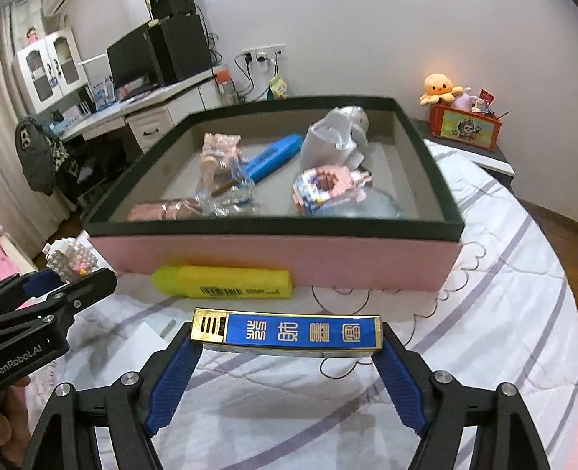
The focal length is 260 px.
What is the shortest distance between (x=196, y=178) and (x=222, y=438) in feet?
0.867

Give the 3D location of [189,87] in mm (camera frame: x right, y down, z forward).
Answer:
(-482, -740, 1057)

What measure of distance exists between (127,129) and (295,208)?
223.6cm

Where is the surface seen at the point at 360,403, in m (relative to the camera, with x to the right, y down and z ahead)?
(0.038, 0.087, 0.110)

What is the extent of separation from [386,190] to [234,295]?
0.161 meters

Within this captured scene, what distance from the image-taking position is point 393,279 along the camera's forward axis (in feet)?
0.486

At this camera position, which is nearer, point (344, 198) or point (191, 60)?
point (344, 198)

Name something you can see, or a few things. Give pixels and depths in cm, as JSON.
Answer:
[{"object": "blue marker", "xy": [274, 158], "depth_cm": 26.2}, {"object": "yellow highlighter", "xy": [222, 282], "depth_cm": 15.9}, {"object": "box", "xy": [281, 260], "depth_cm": 15.2}]

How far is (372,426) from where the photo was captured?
0.099 metres

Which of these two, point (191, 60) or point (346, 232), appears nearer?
point (346, 232)

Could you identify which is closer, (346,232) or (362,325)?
(362,325)

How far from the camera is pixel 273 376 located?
128mm

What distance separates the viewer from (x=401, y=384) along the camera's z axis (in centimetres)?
7.3

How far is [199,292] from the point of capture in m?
0.165

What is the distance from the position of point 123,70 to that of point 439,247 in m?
1.936

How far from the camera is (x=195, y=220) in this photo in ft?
0.467

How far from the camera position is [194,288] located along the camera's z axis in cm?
16.3

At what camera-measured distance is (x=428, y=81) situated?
86.4cm
